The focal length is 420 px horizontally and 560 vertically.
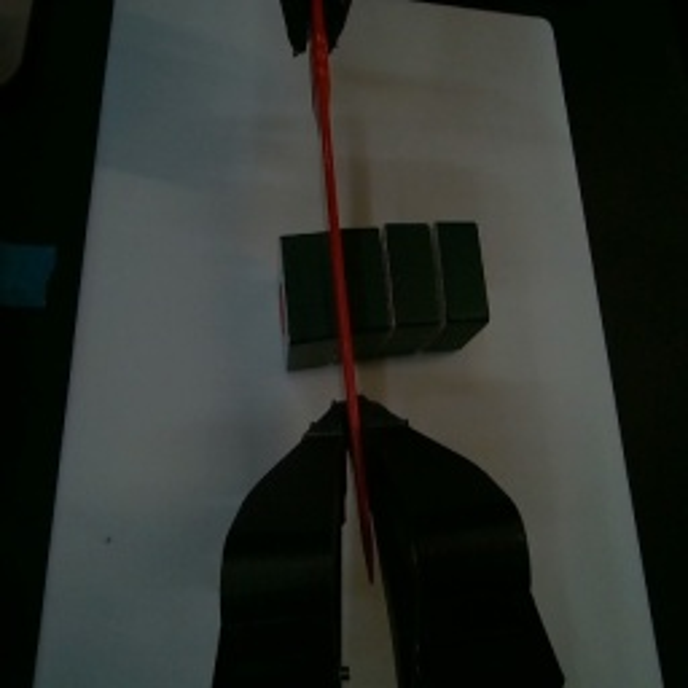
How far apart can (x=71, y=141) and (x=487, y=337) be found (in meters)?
0.221

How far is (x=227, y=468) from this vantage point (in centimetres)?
18.0

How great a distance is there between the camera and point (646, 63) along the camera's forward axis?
264 millimetres

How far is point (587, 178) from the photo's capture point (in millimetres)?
239

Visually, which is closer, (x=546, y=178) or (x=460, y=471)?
(x=460, y=471)

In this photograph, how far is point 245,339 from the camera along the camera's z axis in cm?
19.3

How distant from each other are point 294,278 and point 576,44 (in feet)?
0.752

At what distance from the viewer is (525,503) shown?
195 mm

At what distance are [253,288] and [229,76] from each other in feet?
0.306

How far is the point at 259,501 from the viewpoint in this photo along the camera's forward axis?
81 millimetres

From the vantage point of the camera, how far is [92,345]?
18.4 centimetres

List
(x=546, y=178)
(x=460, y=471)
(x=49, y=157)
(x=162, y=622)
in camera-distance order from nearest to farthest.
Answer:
(x=460, y=471) → (x=162, y=622) → (x=49, y=157) → (x=546, y=178)

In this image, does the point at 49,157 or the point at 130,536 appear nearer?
the point at 130,536

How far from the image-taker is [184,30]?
22.4cm

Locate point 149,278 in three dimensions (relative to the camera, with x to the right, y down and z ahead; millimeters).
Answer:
(-92, -26, 193)

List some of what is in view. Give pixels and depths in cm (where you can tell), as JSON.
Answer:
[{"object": "knife", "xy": [331, 219]}, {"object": "roll", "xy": [404, 288], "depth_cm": 16.9}]

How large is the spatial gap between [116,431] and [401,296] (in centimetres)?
12.9

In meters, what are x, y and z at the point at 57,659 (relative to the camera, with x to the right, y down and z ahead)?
(-0.111, 0.089, 0.158)
